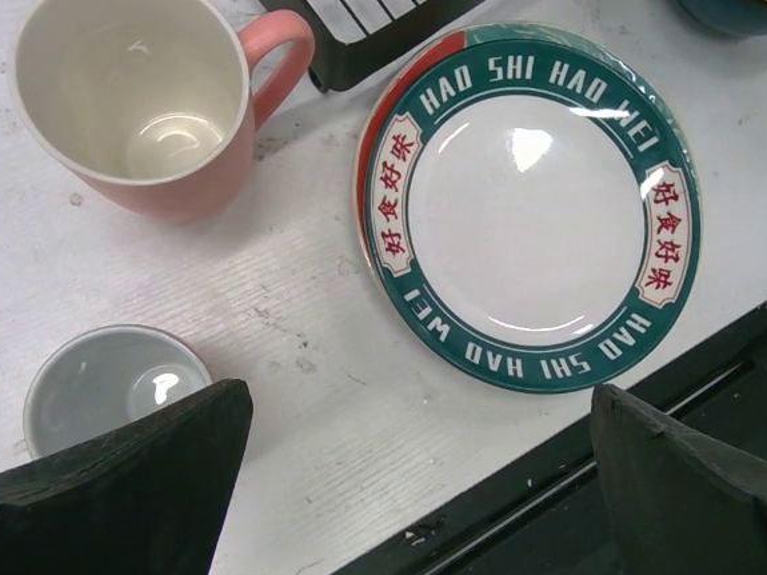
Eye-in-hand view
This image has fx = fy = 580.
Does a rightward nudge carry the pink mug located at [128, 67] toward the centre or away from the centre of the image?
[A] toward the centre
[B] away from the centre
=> A
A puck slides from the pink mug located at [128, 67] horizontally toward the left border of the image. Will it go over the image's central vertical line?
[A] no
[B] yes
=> A
